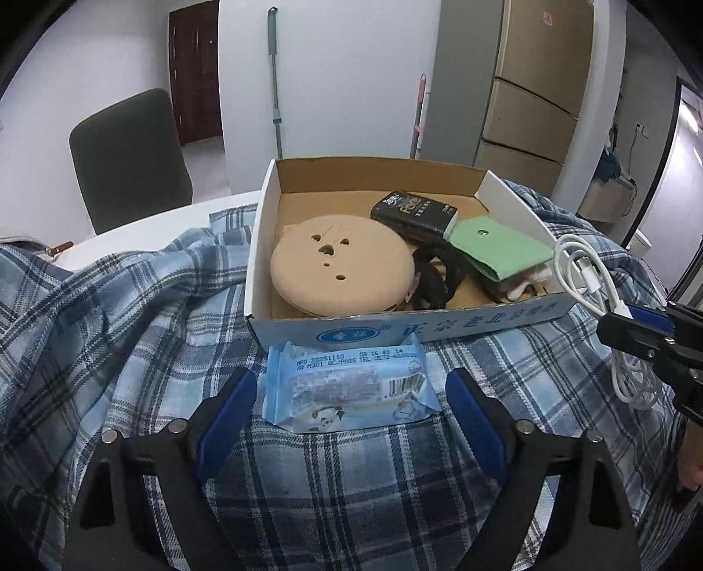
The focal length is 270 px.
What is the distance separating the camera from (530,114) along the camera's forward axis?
2.202ft

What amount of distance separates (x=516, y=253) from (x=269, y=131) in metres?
1.212

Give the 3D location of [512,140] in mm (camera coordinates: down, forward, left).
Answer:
(-592, 764, -611)

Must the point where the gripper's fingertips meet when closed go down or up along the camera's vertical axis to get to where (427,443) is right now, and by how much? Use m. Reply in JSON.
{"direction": "down", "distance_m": 0.042}

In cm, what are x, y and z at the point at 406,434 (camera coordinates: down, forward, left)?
(7.2, 12.6, -2.8)

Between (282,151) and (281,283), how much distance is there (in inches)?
47.97

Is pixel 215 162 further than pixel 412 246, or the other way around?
pixel 215 162

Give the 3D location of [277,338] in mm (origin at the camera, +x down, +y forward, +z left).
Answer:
(21, 130, 37)

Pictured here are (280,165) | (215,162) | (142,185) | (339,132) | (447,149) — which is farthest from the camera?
(215,162)

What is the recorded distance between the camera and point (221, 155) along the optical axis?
98.28 inches

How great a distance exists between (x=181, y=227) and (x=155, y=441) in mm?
248

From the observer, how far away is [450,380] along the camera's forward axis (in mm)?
107

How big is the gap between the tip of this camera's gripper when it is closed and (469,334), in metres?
0.087

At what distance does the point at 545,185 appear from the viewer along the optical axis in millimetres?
943

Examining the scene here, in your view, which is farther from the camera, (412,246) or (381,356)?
(412,246)

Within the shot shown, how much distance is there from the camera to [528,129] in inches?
28.47

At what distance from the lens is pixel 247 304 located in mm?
121

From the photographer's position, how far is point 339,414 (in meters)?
0.118

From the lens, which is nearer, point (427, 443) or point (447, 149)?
point (427, 443)

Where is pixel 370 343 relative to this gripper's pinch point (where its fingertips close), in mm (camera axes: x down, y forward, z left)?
(-9, 18, -11)

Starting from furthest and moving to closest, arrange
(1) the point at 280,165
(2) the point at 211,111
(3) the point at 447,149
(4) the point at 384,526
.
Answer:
(2) the point at 211,111 > (3) the point at 447,149 > (1) the point at 280,165 > (4) the point at 384,526

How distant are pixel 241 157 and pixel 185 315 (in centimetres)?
120.6

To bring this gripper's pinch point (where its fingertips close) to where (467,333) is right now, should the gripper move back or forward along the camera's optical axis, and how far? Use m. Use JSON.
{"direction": "forward", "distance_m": 0.034}

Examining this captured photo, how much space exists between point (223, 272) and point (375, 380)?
0.139 m

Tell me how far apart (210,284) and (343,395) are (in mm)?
129

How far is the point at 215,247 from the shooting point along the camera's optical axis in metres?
0.185

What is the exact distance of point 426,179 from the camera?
272 mm
